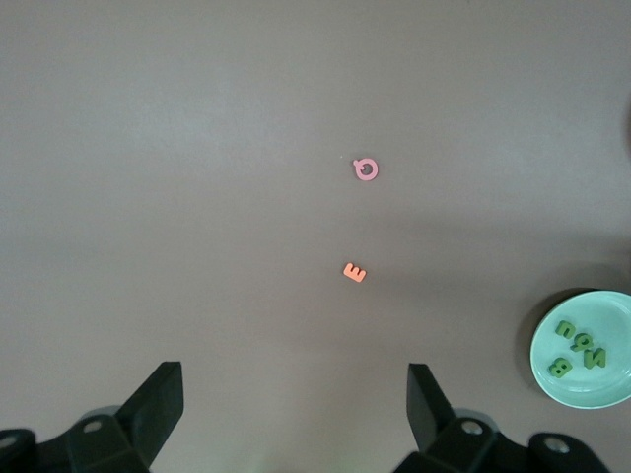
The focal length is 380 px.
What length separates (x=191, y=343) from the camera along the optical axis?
0.639m

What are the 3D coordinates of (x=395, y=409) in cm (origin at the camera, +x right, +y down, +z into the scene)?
(13.2, 28.8, 64.8)

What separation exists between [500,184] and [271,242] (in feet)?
1.182

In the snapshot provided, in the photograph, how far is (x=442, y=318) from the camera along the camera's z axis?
0.616 meters

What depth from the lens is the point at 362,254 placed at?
0.602 meters

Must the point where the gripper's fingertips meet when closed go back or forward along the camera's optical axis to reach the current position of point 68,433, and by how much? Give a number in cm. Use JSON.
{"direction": "back", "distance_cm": 6.1}

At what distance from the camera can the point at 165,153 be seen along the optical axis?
583 millimetres

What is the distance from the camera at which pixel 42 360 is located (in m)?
0.654

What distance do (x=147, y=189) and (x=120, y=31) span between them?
0.758 ft

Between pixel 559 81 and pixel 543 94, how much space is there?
2.7cm

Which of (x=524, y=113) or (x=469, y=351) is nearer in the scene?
(x=524, y=113)

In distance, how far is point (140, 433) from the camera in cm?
11.7

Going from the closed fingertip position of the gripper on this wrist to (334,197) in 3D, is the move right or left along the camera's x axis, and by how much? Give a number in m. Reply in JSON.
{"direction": "right", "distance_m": 0.035}

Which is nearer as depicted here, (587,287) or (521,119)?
(521,119)

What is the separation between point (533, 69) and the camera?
0.543m

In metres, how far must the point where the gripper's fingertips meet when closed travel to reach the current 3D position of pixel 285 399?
0.534

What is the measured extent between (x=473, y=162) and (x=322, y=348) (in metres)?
0.377

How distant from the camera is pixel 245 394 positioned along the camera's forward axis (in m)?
0.653

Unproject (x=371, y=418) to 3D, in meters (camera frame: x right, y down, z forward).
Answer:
(0.090, 0.305, 0.653)

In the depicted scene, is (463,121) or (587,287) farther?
(587,287)

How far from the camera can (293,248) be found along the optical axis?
1.981 ft

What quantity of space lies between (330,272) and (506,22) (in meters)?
0.441

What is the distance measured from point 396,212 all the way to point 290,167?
0.580 feet

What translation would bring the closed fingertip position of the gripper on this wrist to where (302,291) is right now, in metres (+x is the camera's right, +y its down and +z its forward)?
(-0.016, 0.019, 0.451)

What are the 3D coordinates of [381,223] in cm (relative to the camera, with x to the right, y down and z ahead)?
(9.6, -2.7, 59.1)
